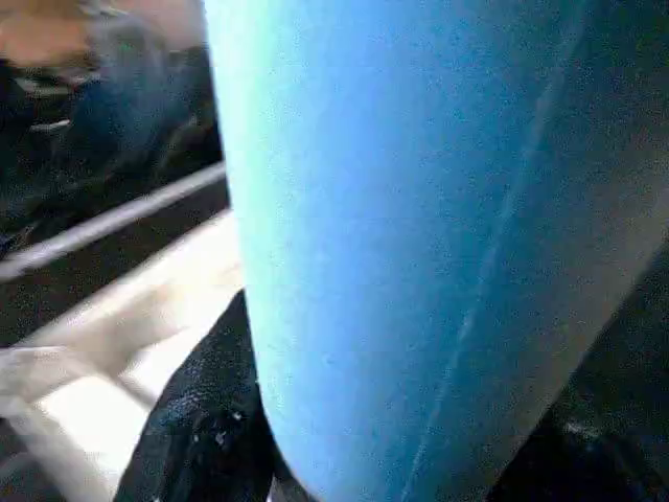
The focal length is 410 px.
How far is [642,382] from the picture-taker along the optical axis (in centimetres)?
28.4

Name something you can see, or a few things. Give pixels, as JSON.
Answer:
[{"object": "leg", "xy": [418, 229]}]
